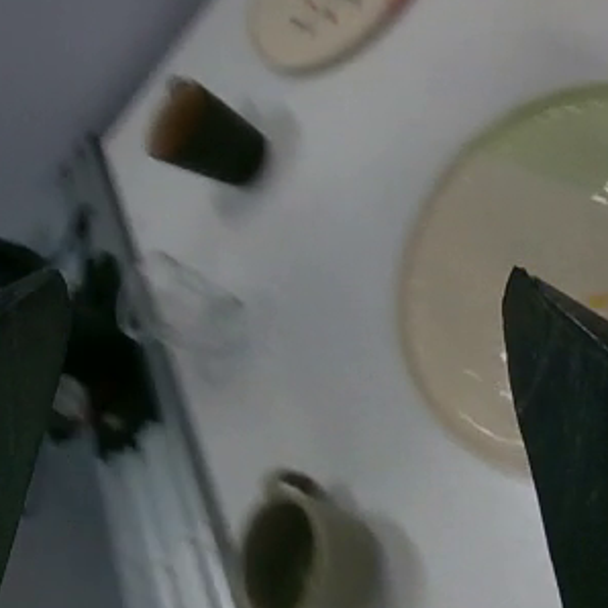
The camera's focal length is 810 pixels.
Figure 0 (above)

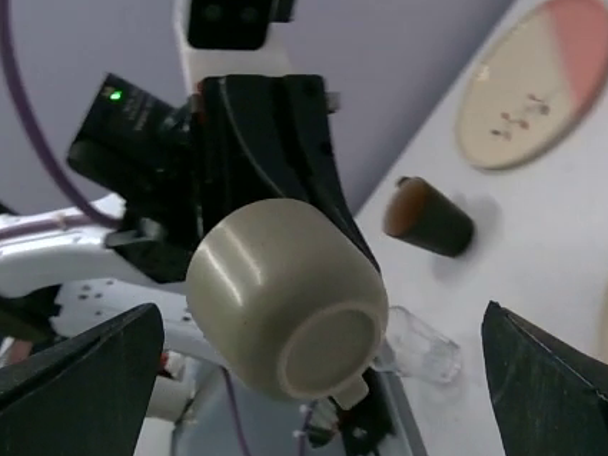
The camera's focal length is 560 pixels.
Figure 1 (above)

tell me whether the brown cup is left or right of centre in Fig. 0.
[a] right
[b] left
b
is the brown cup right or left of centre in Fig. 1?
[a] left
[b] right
b
